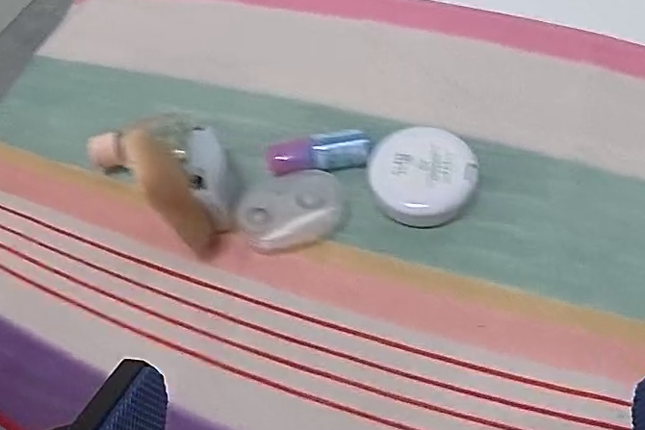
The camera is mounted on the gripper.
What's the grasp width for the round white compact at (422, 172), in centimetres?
About 5.6 cm across.
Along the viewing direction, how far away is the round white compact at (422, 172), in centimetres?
That's 30.5 cm.
